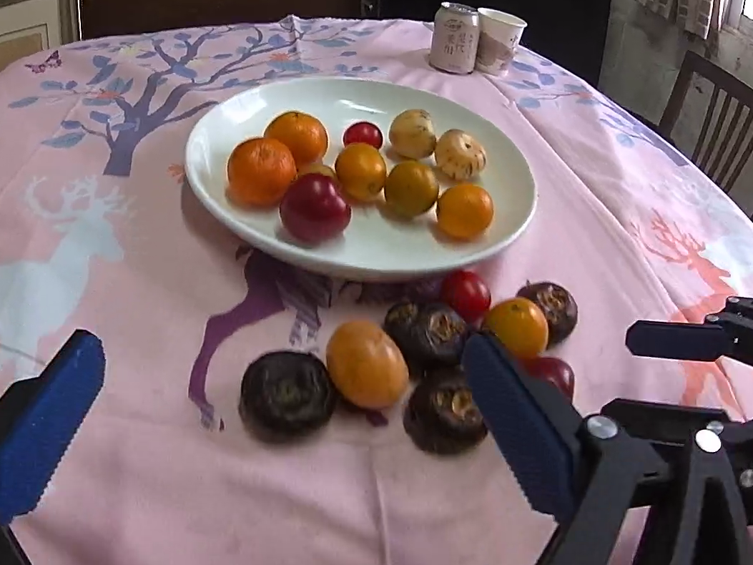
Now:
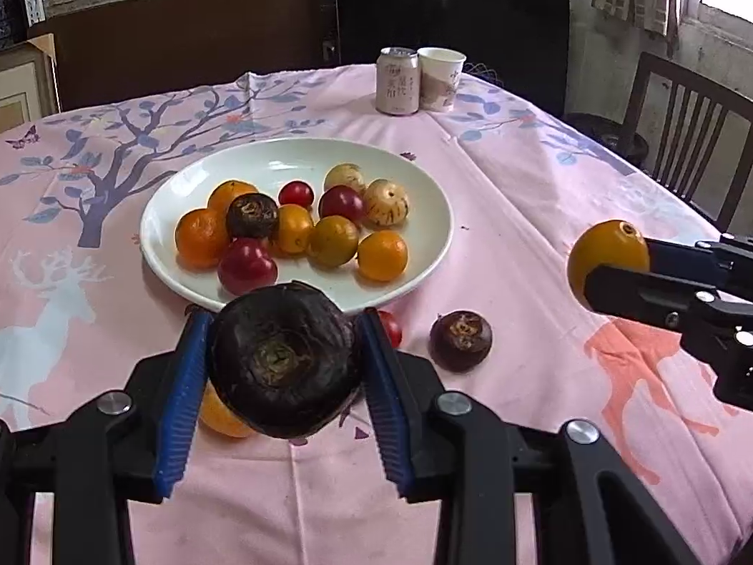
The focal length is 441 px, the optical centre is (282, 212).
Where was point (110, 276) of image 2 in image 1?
[142, 209]
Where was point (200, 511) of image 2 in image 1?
[260, 508]
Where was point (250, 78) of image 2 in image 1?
[294, 20]
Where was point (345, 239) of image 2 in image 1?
[427, 187]
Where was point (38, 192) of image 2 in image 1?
[59, 115]
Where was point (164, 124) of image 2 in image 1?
[202, 56]
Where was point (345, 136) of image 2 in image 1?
[405, 84]
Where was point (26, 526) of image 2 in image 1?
on the gripper
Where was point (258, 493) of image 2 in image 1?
[331, 485]
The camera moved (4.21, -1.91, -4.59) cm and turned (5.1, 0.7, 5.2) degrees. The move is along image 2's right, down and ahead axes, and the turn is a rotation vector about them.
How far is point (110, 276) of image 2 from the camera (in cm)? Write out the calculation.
Same point in image 1: (142, 209)
Lens distortion: too large to triangulate
Depth ≈ 34.1 cm
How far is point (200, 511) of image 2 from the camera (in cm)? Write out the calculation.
Same point in image 1: (260, 508)
Lens distortion: too large to triangulate
Depth ≈ 18.5 cm
